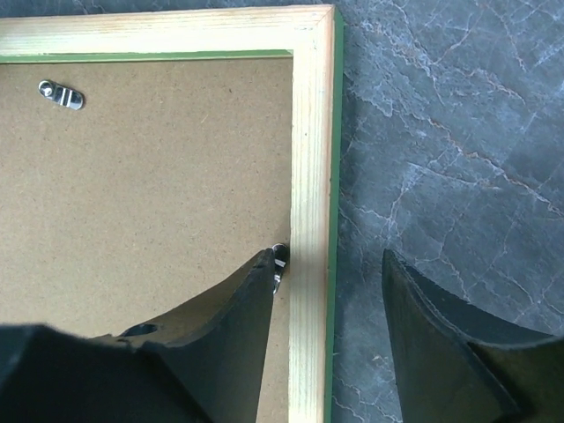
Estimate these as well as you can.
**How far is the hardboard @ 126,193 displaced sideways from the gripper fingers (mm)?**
left: 89 mm

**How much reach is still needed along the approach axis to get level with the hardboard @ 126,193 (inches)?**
approx. 1.2 in

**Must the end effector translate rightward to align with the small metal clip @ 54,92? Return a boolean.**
false

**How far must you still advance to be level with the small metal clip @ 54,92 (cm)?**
approx. 6.3 cm

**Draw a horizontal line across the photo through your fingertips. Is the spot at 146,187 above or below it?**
above

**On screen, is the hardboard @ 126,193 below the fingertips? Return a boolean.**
false

